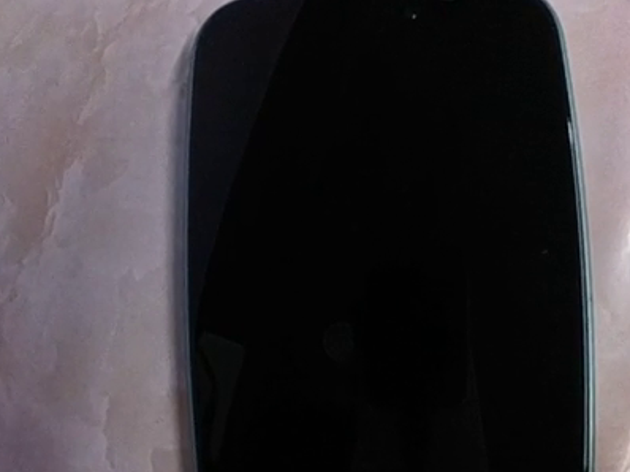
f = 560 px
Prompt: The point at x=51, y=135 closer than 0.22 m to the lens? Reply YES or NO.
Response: YES.

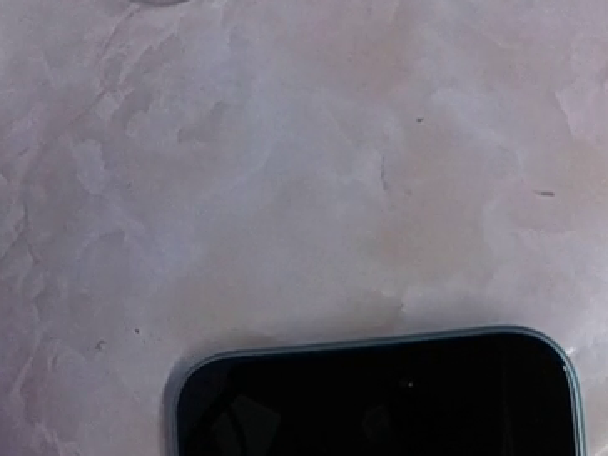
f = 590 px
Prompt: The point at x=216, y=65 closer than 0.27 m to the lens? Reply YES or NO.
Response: YES.

